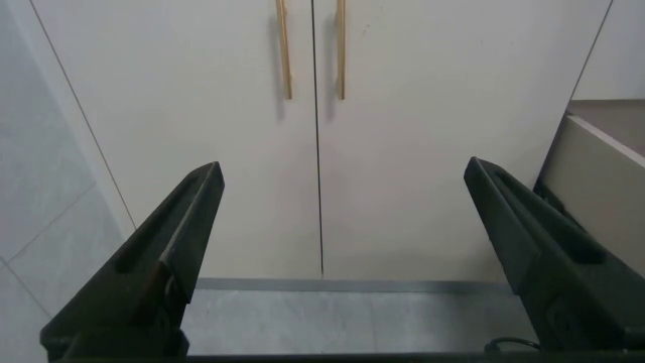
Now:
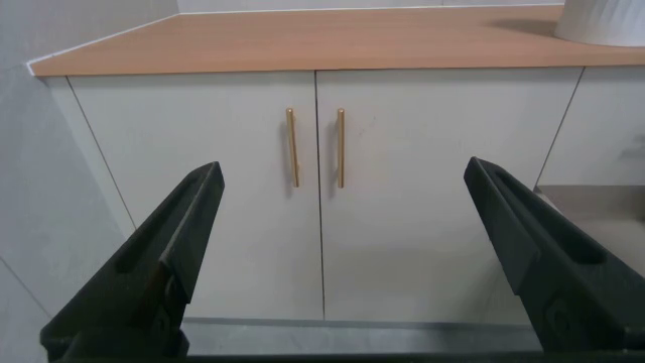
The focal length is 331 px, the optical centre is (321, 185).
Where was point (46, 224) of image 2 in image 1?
out of view
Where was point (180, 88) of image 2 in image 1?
out of view
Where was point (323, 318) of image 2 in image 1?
[321, 276]
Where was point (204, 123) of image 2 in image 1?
[180, 17]
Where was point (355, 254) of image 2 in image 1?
[357, 195]
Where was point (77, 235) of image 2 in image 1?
[32, 157]
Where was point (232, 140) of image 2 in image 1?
[213, 41]
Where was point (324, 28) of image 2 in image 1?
out of view
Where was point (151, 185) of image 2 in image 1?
[122, 104]
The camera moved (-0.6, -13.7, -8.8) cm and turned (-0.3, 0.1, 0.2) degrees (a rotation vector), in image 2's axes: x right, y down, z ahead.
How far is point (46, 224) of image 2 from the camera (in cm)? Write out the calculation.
In image 1: out of view, so can't triangulate
Depth: about 54.1 cm
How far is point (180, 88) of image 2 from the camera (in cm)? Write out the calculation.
In image 1: out of view, so can't triangulate
Depth: about 52.1 cm
